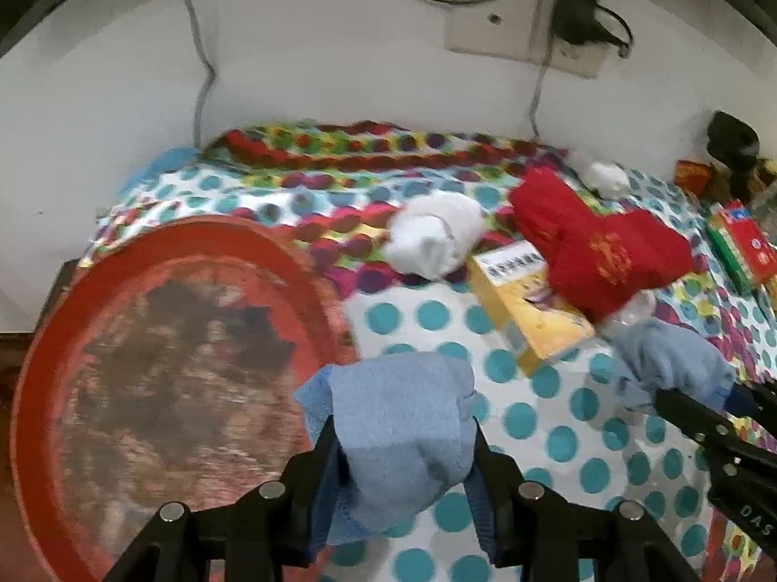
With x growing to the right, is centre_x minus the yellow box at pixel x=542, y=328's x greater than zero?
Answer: no
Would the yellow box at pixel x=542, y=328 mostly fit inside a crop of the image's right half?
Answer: yes
